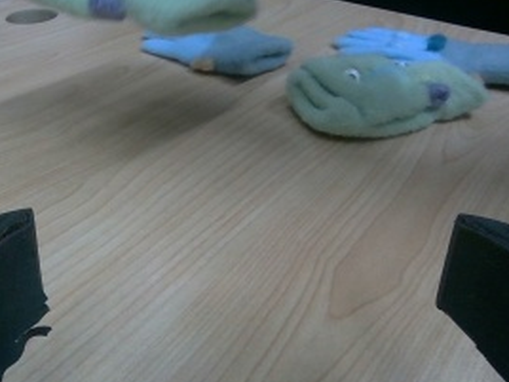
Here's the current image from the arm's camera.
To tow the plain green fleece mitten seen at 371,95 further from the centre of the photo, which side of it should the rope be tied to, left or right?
right

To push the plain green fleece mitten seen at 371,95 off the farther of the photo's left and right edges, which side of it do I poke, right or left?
right

